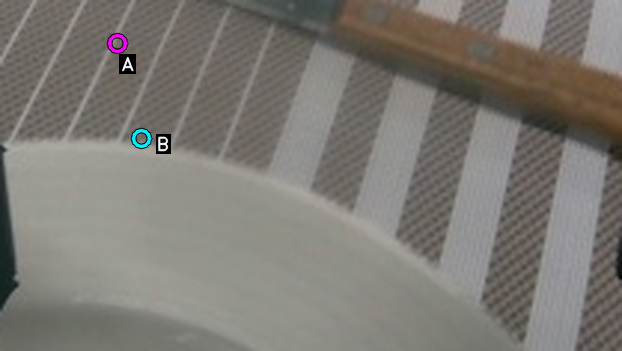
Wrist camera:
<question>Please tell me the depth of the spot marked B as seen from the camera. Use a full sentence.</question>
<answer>Along the camera's viewing axis, the spot marked B is 6.2 in out.</answer>
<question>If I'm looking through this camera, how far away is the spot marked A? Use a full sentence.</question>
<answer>From the viewpoint of this photo, the spot marked A is 6.5 in away.</answer>
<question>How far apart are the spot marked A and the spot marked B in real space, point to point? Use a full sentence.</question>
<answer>The real-world distance between the spot marked A and the spot marked B is approximately 1.1 in.</answer>
